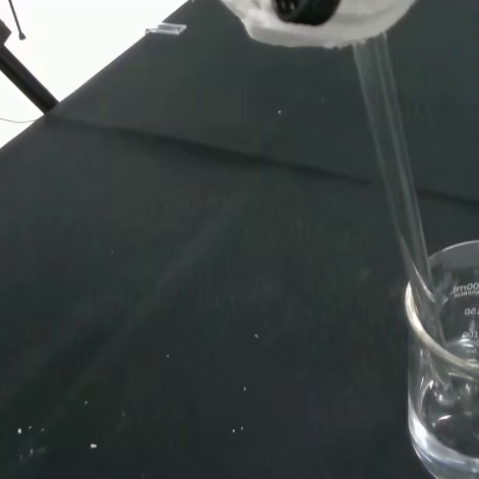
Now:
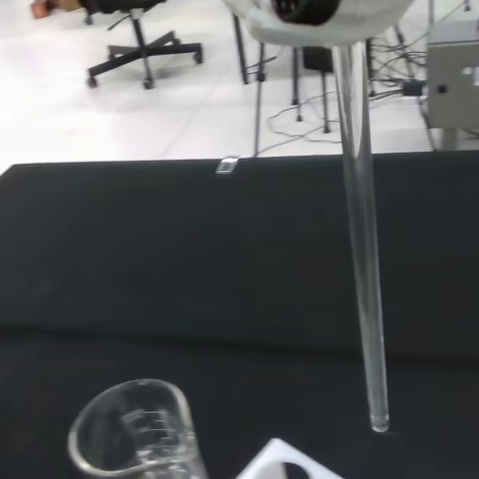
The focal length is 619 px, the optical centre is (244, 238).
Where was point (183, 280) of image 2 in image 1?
[457, 127]
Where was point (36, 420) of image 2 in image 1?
[278, 266]
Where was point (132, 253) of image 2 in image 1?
[383, 88]
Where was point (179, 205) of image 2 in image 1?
[441, 36]
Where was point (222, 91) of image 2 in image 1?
out of view
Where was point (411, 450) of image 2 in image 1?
out of view
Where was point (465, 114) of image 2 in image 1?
out of view
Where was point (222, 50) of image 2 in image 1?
out of view
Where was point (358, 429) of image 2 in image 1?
out of view
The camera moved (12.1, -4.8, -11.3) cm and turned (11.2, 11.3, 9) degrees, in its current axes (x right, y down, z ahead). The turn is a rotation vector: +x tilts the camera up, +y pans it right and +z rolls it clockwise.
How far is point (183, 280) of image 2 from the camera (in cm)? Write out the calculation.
In image 1: (457, 127)
Lens distortion: small
Corrected for the turn = (457, 127) rotated by (-11.2, -11.3, -9) degrees = (316, 231)
Disparity in x = 316 - 183 = 133 px
Pixels from centre = 316 - 244 = 72 px
Depth = (focal length * move right - pixels from centre * move ahead) / disparity = (619 * 12.1 - 72 * (-11.3)) / 133 = (7489.9 - (-813.6)) / 133 = 8303.5 / 133 = 62.4 cm
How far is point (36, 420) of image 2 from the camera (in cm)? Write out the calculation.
In image 1: (278, 266)
Lens distortion: small
Corrected for the turn = (278, 266) rotated by (-11.2, -11.3, -9) degrees = (169, 394)
Disparity in x = 169 - 36 = 133 px
Pixels from centre = 169 - 244 = -75 px
Depth = (focal length * move right - pixels from centre * move ahead) / disparity = (619 * 12.1 - (-75) * (-11.3)) / 133 = (7489.9 - 847.5) / 133 = 6642.4 / 133 = 49.9 cm
